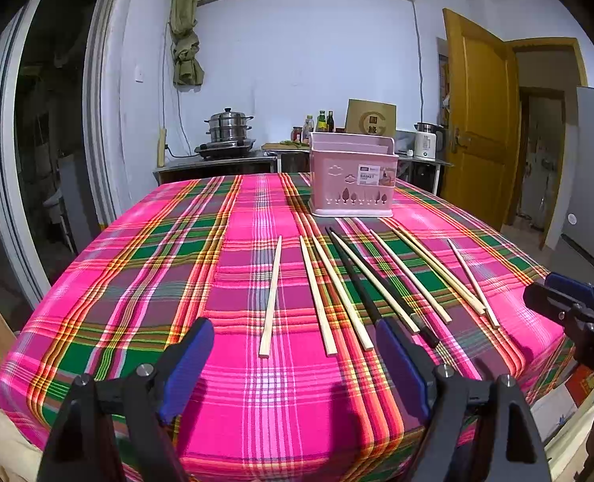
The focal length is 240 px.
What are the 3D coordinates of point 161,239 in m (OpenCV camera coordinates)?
(-0.206, -0.005, 0.332)

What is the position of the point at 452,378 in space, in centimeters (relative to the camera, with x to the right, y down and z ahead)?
(5.3, 4.5, 5.9)

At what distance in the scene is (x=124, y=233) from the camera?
355 mm

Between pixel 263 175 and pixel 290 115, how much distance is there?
44.09 inches

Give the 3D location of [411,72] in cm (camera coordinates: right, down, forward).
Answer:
(89.8, -133.2, 141.9)

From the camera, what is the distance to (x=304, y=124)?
1.624 meters

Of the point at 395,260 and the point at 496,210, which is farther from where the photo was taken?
the point at 496,210

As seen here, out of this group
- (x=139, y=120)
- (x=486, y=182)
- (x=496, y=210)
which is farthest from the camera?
(x=496, y=210)

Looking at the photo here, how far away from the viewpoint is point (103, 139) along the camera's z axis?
0.831 metres

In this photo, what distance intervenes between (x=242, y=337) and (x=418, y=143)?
1537 millimetres

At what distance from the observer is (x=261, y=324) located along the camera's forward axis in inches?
7.45

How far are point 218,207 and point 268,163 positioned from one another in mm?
944

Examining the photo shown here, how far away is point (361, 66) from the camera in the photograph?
1423mm

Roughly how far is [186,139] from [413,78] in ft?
5.992

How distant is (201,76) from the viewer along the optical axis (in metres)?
1.389

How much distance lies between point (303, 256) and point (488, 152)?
6.310 feet

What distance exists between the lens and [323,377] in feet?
0.473

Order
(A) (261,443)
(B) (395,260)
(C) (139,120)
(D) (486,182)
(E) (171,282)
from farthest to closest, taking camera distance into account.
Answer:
(D) (486,182) > (C) (139,120) > (B) (395,260) > (E) (171,282) > (A) (261,443)

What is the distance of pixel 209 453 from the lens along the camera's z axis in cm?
9.1

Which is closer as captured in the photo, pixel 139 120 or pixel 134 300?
pixel 134 300

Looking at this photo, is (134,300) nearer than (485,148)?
Yes

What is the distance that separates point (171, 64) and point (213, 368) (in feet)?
5.969

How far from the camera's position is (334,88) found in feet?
4.949
